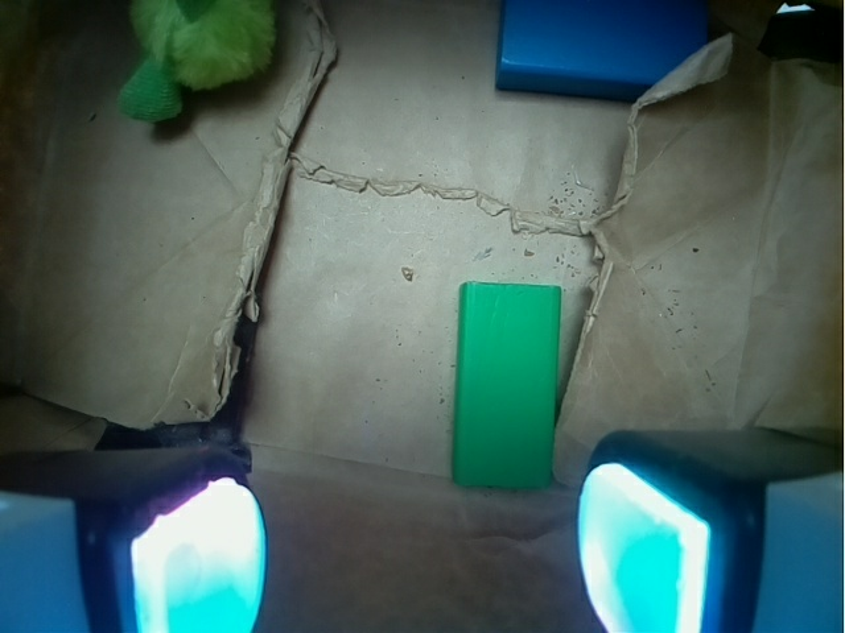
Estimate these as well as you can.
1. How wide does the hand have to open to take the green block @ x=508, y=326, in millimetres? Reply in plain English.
The estimated width of the green block @ x=508, y=326 is 29 mm.
